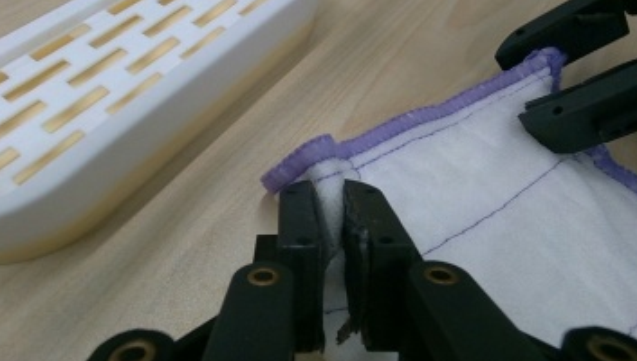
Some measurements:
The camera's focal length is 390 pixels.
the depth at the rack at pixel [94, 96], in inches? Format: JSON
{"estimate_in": 4.7}
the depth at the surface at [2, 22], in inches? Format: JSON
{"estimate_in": 5.7}
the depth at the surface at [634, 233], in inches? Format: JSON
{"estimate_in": 4.5}
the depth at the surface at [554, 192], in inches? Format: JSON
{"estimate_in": 4.6}
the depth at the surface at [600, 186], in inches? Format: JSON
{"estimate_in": 4.9}
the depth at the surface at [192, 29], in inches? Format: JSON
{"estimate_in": 5.5}
